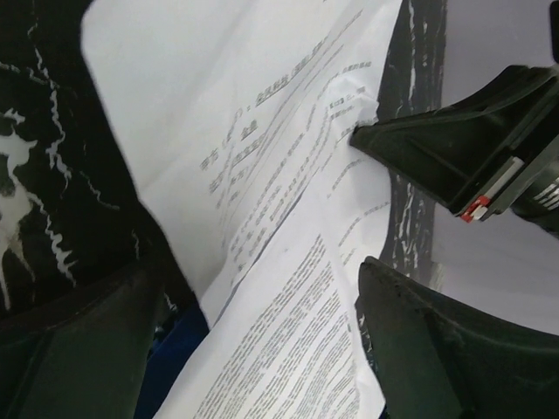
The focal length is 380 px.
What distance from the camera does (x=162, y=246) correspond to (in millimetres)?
144

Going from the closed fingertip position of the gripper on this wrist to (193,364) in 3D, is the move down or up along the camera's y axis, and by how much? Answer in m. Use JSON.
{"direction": "down", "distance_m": 0.050}

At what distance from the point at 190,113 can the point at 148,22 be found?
34mm

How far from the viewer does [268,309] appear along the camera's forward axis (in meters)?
0.210

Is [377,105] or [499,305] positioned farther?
[499,305]

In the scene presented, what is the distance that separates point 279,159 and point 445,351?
0.435 ft

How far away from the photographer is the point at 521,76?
0.816 ft

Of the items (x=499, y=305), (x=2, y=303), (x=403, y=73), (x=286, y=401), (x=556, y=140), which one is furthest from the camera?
(x=499, y=305)

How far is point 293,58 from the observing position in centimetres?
18.9

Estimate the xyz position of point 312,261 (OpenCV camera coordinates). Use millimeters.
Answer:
(21, 33, 241)

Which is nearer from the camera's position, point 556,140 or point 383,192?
point 556,140

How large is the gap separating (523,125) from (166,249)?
22.6cm

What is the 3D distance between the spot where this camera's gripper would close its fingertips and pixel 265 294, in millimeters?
62

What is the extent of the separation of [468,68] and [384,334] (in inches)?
18.36

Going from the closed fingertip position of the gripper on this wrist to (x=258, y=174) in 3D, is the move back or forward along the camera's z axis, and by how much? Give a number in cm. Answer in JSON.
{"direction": "forward", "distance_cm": 3.3}

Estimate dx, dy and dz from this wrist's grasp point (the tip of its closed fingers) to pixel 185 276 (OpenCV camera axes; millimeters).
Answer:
(-31, 9, 7)

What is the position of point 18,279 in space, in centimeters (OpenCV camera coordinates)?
(-7.5, 2.0, 10.4)

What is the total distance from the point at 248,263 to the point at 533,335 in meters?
0.132

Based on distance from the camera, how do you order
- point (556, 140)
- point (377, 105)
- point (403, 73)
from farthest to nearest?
point (403, 73) → point (377, 105) → point (556, 140)

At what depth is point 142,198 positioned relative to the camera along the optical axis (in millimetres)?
131

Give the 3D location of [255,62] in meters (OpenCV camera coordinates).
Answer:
(-0.011, -0.065, 0.168)

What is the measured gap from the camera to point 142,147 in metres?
0.128

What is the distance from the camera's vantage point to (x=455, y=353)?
0.241 ft

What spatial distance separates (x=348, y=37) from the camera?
0.227 metres

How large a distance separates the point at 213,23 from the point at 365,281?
0.368 ft

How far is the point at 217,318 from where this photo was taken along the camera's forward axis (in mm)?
175

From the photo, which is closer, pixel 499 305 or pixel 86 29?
pixel 86 29
